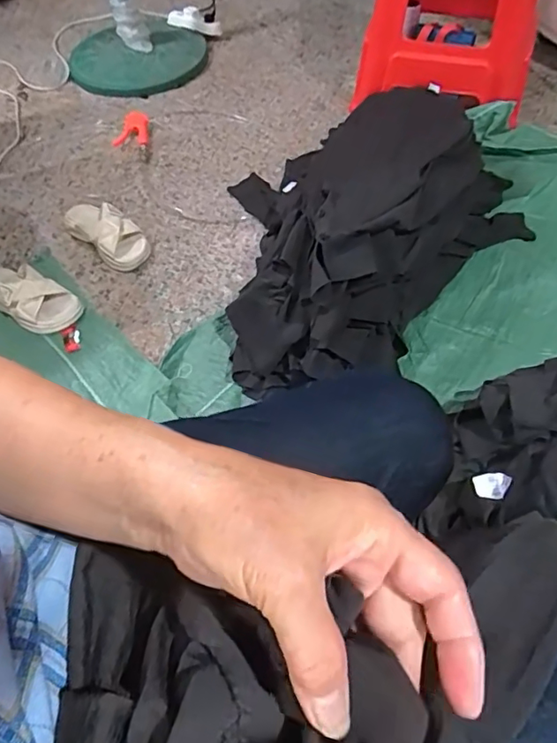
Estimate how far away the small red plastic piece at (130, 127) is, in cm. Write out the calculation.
Edges: (111, 141), (149, 141)
True size ≈ 9.9 cm
Size in pixels = 149 − 111 = 38 px
Focal length ≈ 540 px
Distance = focal length × true size / size in pixels = 540 × 9.9 / 38 = 140.7 cm
